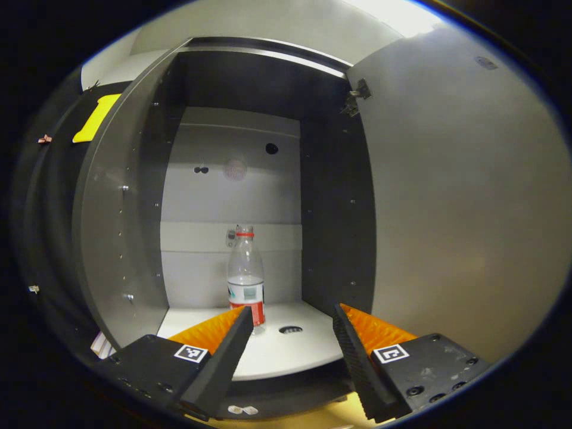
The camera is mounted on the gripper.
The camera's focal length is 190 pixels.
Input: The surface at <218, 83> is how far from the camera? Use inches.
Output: Approximately 13.3 in.
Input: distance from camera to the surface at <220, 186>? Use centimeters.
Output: Around 45.8 cm.
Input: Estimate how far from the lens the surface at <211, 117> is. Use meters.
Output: It's about 0.460 m away.
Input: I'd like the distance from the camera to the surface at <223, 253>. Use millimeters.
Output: About 441 mm from the camera.
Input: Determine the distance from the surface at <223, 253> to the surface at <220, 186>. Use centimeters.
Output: About 19.1 cm, straight-line.
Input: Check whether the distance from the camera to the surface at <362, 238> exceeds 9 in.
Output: yep
